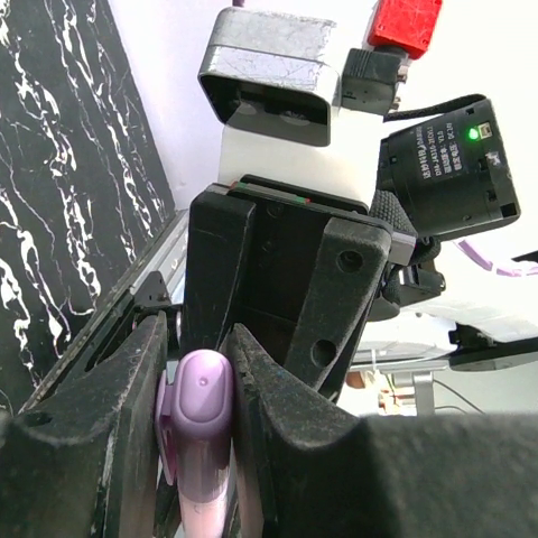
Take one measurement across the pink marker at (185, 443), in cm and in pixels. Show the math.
True size ≈ 1.8 cm
Endpoints: (158, 442), (230, 445)
Size in pixels = sqrt((230 - 158)^2 + (445 - 442)^2) = 72 px
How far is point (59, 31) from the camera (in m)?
0.489
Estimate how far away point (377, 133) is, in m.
0.167
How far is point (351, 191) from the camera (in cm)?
17.5
